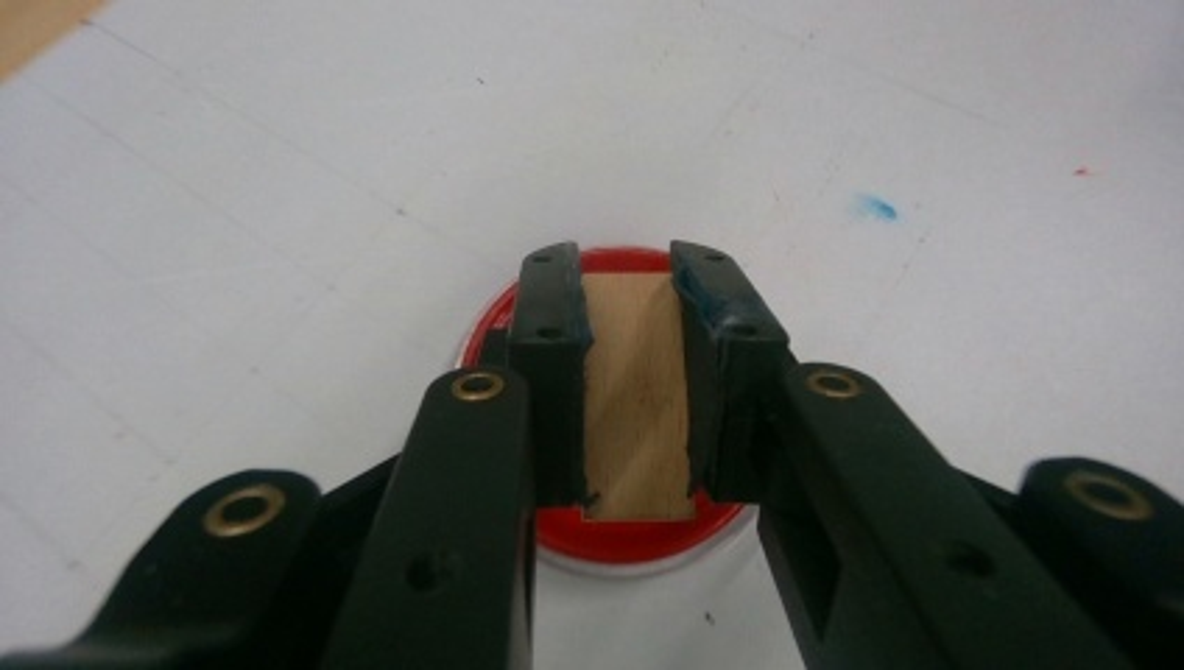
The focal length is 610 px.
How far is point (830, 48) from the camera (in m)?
0.195
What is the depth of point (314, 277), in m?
0.174
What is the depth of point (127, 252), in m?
0.180
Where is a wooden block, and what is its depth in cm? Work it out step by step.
Location: (635, 397)
Edge pixels: (632, 276), (641, 518)
Size in pixels = √((641 − 632)² + (518 − 276)²) = 242 px
Actual size ≈ 3.9 cm
Distance = focal length × actual size ÷ size in pixels = 610 × 3.9 ÷ 242 = 9.8 cm
